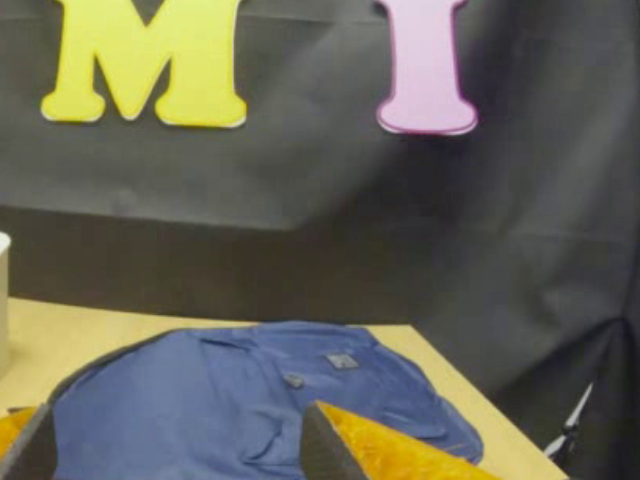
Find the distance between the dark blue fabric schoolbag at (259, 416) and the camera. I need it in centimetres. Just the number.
41.1
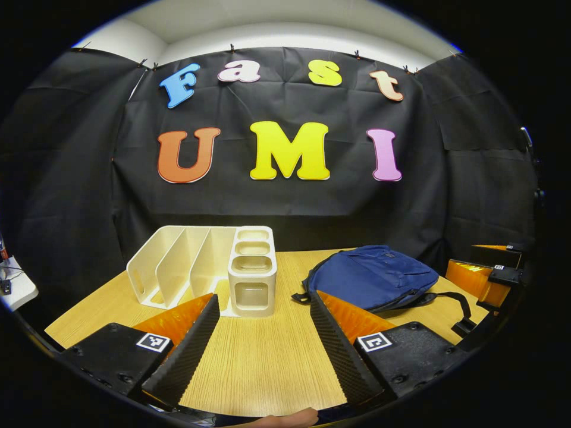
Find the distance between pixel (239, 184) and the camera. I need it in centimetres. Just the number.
77.3
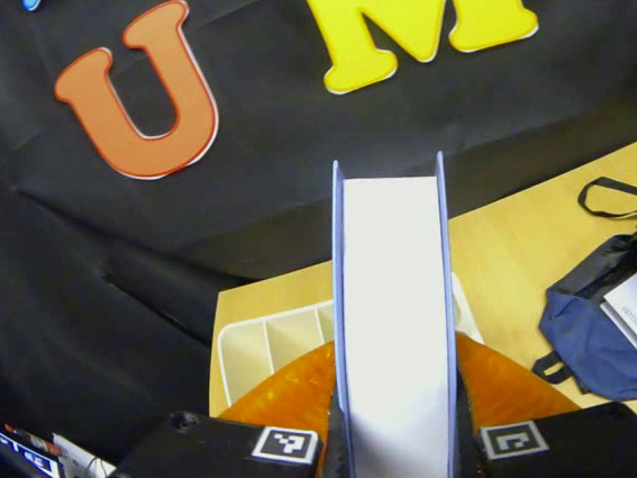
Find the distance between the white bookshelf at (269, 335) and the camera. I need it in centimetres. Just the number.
47.4
